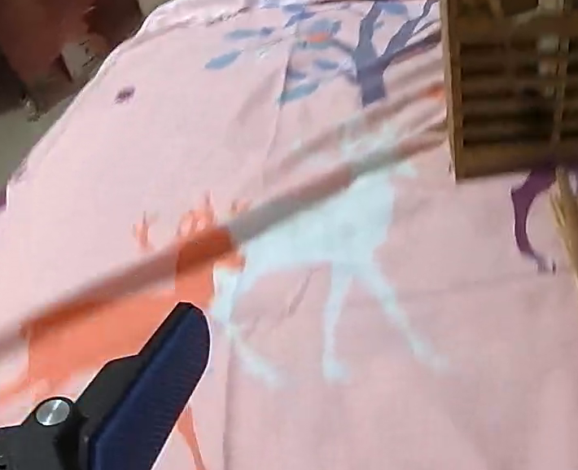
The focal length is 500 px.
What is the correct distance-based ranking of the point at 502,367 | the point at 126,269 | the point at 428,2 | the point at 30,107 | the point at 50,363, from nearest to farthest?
the point at 502,367 → the point at 50,363 → the point at 126,269 → the point at 428,2 → the point at 30,107

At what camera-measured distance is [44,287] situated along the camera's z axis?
337 millimetres

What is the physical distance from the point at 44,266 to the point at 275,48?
327 mm

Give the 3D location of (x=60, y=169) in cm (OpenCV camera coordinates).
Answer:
(-22.4, -5.5, 44.6)

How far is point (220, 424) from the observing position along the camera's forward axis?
0.249 meters

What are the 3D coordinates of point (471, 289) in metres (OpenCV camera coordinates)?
(0.101, 0.032, 0.266)

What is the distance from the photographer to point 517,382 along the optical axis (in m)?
0.223

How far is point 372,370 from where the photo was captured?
0.822 feet

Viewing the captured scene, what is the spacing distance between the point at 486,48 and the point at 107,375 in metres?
0.265

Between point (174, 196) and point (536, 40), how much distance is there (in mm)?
278

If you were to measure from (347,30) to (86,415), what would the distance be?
512mm

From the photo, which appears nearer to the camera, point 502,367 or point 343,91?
point 502,367

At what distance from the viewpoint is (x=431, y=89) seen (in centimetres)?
40.0

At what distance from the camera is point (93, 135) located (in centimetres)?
47.4

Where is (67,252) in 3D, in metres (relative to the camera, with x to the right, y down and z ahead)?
(-0.173, 0.018, 0.362)

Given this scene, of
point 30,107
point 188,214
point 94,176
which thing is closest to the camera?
point 188,214

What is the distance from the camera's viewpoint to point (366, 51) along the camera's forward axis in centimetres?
46.9

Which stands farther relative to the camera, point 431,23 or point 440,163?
point 431,23

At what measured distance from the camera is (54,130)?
50.4 cm

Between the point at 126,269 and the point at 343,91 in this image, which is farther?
the point at 343,91

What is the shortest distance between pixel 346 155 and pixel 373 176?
2.7cm

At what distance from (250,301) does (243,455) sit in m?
0.095

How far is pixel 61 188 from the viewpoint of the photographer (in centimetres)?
42.4
